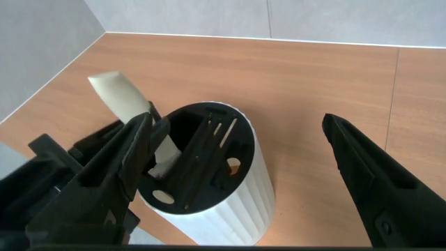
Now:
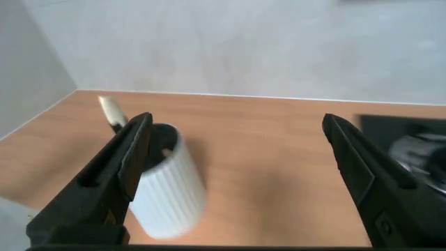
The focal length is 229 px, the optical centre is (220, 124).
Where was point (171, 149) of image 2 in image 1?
[245, 157]
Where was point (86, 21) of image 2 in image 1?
out of view
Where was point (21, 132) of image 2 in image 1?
[53, 86]
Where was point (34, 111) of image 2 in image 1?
[64, 60]
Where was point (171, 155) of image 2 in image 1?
[245, 168]
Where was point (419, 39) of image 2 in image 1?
out of view
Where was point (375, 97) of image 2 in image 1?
out of view
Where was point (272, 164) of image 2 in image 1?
hidden
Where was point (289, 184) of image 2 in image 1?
hidden
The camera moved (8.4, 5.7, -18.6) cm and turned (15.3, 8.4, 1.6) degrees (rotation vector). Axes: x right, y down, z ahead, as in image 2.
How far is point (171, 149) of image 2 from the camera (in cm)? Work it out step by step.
Same point in image 1: (245, 157)
Lens distortion: small
Without the rotation = (245, 157) rotated by (-15.3, -8.4, -1.6) degrees = (214, 223)
Shift in y = 223 − 149 = 74 px
Pixels from centre = 223 − 124 = 99 px
Depth = (focal length × move down − pixels from centre × move ahead) ÷ shift = (229 × 5.7 − 99 × (-18.6)) ÷ 74 = (1305.3 − (-1841.4)) ÷ 74 = 3146.7 ÷ 74 = 42.5 cm
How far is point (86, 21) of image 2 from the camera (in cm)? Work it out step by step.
Same point in image 1: out of view, so can't triangulate
Depth ≈ 90.9 cm
